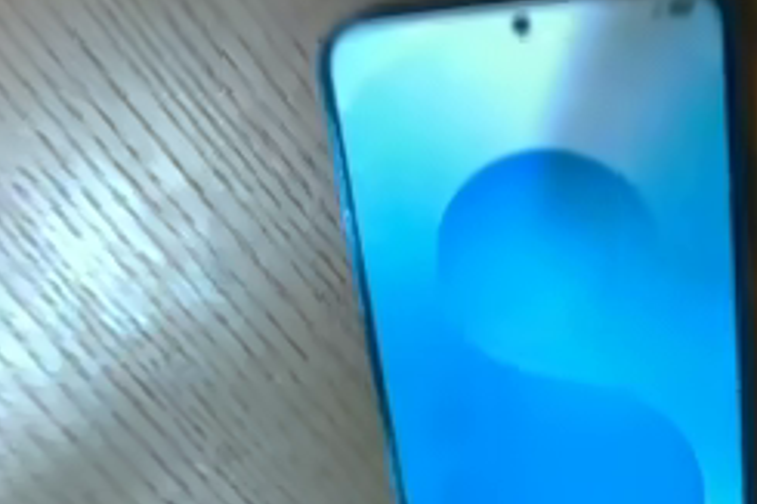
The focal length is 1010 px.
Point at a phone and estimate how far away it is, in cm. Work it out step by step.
Location: (536, 106)
Opposite edges: (376, 363), (749, 337)
Apparent span = √((749 − 376)² + (363 − 337)²) = 374 px
Actual span ≈ 7.4 cm
Depth = focal length × actual span ÷ apparent span = 1010 × 7.4 ÷ 374 = 20.0 cm
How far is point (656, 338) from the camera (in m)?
0.199
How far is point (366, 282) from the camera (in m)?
0.195
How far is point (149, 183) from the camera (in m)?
0.196
